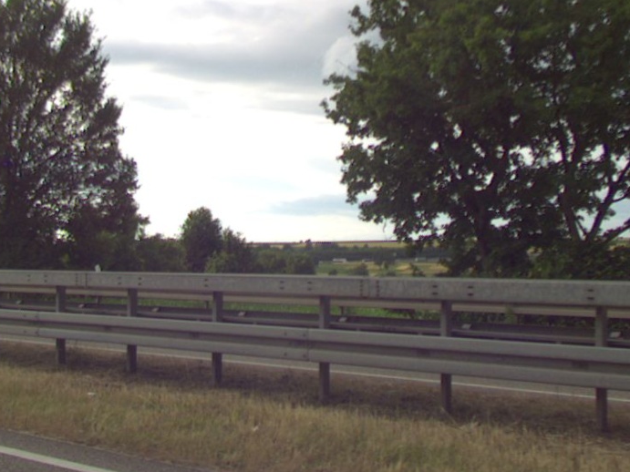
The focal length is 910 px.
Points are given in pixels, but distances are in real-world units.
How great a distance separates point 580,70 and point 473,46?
264cm

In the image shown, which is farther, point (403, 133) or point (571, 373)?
point (403, 133)

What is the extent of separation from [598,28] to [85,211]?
1810 cm

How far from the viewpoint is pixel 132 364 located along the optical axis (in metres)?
10.8

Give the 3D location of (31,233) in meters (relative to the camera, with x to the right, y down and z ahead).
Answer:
(-10.35, -0.08, 32.22)

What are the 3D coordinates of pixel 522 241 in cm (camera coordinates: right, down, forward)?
(483, 10, 2240)

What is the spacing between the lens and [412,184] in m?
24.2

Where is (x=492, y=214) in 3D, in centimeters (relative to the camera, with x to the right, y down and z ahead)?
(422, -52, 2285)

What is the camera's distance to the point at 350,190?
80.8 feet

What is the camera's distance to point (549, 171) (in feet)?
74.4

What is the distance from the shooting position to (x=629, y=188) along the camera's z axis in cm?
2244

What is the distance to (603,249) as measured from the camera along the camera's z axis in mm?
21122

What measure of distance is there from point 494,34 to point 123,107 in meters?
18.3

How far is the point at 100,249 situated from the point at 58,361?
20.6m

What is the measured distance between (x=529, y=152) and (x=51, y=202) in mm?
15918

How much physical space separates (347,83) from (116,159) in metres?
17.3

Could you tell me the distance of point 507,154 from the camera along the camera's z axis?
2196 centimetres

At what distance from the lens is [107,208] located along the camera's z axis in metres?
32.2

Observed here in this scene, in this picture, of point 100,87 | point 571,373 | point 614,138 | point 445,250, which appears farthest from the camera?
point 100,87

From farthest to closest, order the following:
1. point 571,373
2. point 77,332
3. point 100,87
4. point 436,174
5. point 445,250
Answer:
point 100,87, point 445,250, point 436,174, point 77,332, point 571,373

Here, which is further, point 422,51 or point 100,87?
point 100,87

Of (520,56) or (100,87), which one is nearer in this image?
(520,56)

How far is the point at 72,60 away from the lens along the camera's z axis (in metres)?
31.0
